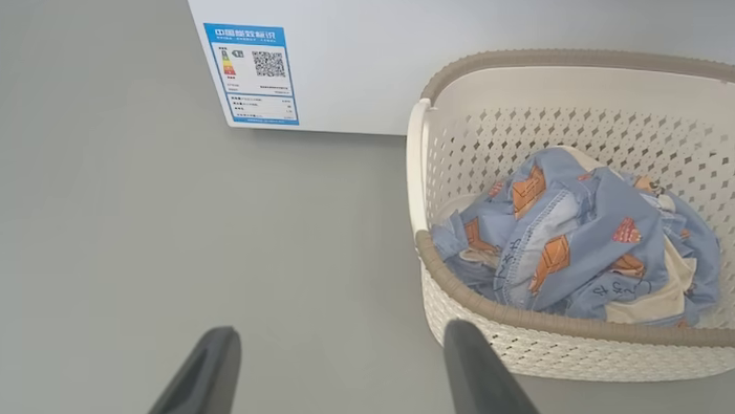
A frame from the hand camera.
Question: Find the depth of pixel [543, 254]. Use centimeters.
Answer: Close to 35.3 centimeters.

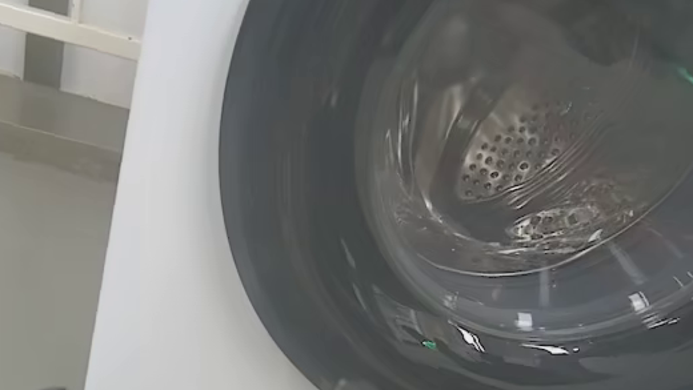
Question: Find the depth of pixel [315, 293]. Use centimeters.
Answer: Close to 44.7 centimeters.

